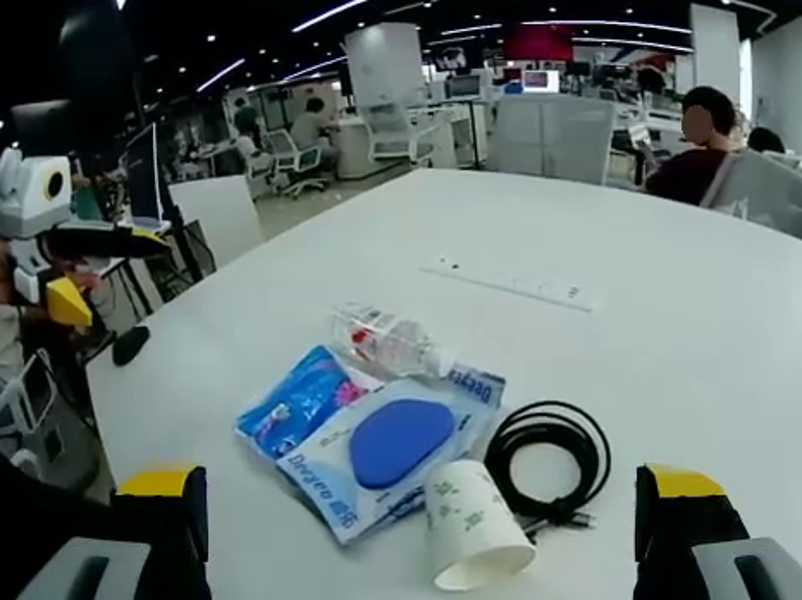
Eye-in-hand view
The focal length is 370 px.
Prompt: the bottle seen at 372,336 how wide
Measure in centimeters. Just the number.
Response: 6

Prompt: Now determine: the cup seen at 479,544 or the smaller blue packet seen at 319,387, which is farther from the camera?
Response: smaller blue packet

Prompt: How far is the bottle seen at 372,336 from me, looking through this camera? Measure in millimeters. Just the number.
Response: 410

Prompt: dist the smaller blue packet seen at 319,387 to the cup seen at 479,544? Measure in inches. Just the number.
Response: 10

